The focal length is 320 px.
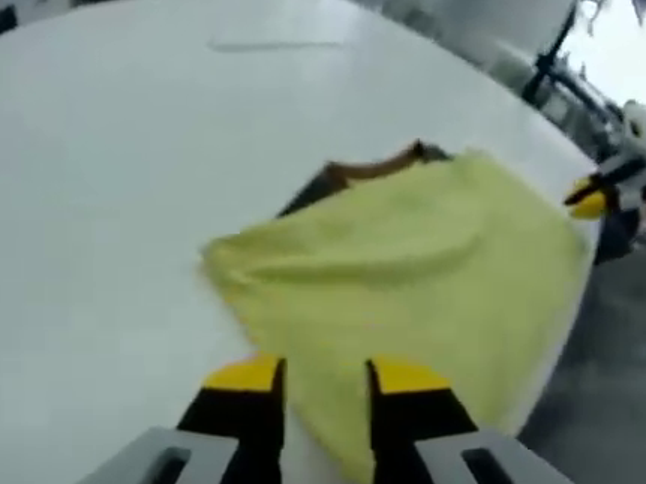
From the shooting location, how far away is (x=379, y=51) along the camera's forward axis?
0.57 m

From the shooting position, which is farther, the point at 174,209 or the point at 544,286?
the point at 544,286

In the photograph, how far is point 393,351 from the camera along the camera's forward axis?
179 mm

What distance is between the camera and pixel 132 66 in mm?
330

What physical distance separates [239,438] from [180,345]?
11.1 centimetres

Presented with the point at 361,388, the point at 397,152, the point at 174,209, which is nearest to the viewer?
the point at 361,388

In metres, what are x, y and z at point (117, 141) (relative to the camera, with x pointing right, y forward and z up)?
(-0.189, 0.238, 0.090)

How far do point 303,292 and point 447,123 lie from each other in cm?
36.1

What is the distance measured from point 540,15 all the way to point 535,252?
16.097 feet

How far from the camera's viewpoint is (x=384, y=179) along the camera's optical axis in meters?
0.28

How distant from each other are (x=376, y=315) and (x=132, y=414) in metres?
0.15

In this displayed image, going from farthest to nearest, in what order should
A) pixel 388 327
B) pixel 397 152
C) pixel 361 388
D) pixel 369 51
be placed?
pixel 369 51, pixel 397 152, pixel 388 327, pixel 361 388

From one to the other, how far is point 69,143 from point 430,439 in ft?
1.12

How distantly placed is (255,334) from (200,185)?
0.419ft

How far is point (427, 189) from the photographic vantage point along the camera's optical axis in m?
0.29

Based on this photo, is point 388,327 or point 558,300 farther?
point 558,300

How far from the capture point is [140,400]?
0.13 m

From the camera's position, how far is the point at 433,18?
2674mm

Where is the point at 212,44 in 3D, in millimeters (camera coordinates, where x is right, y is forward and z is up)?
(-178, 417, 314)

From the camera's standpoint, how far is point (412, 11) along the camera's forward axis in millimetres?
2676

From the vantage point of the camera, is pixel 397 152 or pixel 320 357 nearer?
pixel 320 357

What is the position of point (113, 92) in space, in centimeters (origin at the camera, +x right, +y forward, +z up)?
(-24.7, 28.4, 17.2)

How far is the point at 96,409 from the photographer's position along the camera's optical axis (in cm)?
11.9
